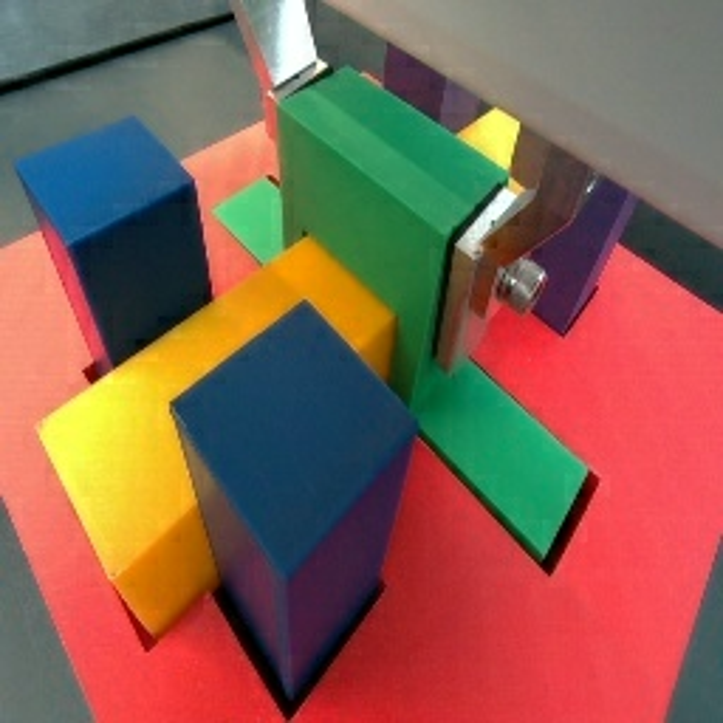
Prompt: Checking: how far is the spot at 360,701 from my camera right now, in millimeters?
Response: It's 102 millimeters away.

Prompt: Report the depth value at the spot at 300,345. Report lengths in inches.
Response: Its depth is about 3.2 inches.

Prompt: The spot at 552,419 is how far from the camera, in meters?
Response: 0.148 meters, roughly.

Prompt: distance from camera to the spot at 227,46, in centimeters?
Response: The camera is 39.1 centimeters from the spot at 227,46.

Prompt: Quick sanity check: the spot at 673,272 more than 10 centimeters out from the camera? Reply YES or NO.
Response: YES.

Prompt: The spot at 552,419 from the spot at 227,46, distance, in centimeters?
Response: Looks like 37.8 centimeters.

